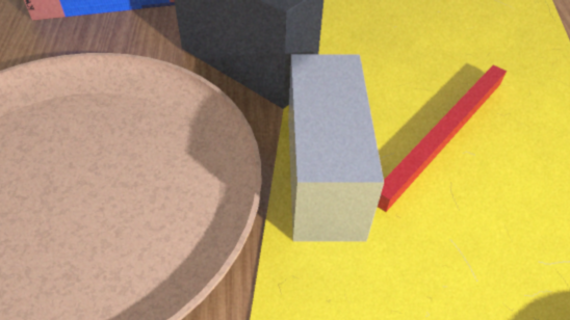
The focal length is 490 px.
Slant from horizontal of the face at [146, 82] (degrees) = 22
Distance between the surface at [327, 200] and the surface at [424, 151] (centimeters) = 10
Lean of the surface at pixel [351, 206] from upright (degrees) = 0
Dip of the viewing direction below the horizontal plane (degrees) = 48
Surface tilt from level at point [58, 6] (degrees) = 90
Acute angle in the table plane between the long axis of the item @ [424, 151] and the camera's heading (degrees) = 38
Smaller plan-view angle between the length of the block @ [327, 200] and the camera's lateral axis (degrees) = 89
